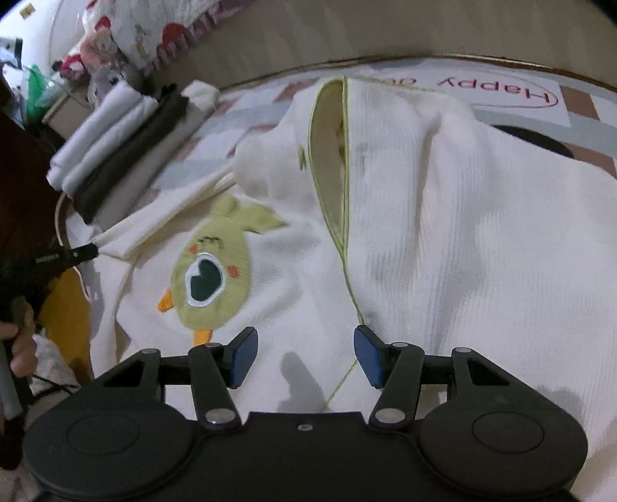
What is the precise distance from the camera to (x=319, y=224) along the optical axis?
0.724 ft

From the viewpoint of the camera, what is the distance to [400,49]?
33.0cm

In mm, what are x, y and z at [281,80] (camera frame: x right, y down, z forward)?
(-41, -363, 464)

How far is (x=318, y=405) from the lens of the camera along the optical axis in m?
0.159

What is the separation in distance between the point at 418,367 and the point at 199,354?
70mm

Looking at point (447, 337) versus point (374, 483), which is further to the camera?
point (447, 337)

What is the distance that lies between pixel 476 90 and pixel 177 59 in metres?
0.714

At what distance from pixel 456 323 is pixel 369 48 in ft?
1.467

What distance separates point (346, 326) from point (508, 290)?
0.330 feet

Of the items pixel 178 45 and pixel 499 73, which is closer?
pixel 499 73

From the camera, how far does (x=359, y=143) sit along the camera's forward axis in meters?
0.150

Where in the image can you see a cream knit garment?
(442, 216)

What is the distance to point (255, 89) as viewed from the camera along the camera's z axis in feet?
1.639

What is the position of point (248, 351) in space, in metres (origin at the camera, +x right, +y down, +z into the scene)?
(-0.023, 0.034, 0.117)

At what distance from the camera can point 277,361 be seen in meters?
0.187

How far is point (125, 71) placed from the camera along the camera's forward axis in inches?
24.79

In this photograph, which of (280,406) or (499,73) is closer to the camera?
(280,406)

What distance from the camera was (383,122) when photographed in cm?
15.0
